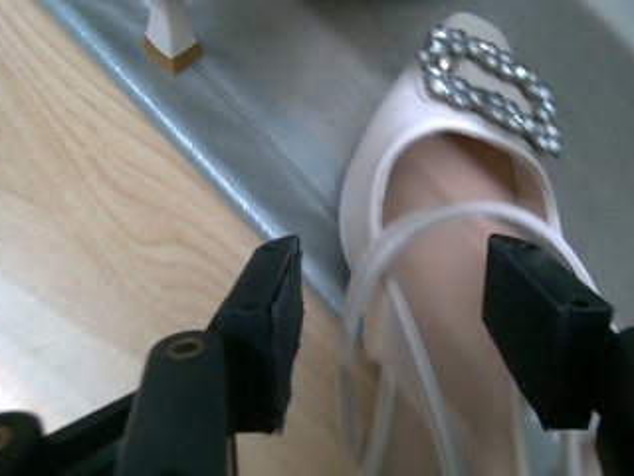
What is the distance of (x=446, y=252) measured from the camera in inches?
6.52

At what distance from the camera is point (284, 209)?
0.165 metres

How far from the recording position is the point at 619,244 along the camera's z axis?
186mm

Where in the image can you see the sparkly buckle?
[488,88]

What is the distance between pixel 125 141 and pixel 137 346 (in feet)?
0.240

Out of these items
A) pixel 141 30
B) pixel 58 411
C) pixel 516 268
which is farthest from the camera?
pixel 141 30

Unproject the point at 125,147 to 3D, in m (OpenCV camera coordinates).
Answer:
(-0.069, -0.033, 0.163)

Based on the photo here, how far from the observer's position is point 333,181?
0.171 m

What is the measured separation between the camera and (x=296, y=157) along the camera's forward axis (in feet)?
0.561

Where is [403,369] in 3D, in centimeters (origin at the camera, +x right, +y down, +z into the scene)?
(3.0, 4.5, 14.5)

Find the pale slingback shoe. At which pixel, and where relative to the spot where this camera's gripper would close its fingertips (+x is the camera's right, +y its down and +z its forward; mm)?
[454, 246], offset (35, -3, 56)

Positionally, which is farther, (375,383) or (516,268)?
(375,383)

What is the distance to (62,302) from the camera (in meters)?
0.147

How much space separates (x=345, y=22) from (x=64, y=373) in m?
0.173

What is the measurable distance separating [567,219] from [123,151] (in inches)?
7.31

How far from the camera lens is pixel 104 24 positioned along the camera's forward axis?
0.560 ft

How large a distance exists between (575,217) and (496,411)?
0.313 ft

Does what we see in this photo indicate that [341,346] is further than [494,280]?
Yes

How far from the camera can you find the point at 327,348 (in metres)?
0.156
